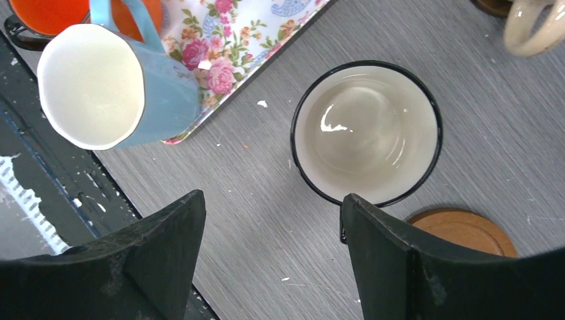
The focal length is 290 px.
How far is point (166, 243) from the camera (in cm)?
9.9
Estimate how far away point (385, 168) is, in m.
0.258
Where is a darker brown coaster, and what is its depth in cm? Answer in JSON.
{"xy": [466, 229], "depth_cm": 25.5}
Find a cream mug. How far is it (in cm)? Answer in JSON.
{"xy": [526, 45], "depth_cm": 18.0}
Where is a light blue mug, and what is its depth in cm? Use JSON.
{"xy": [118, 90], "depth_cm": 20.3}
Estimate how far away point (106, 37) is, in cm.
18.5
